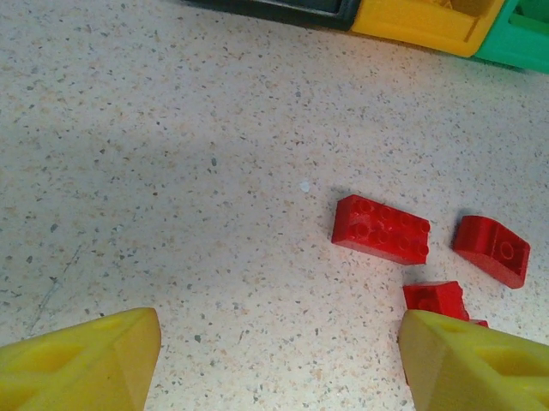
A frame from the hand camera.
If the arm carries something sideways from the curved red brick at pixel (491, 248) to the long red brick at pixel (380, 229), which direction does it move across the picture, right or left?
left
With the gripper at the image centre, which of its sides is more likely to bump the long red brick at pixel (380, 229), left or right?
right
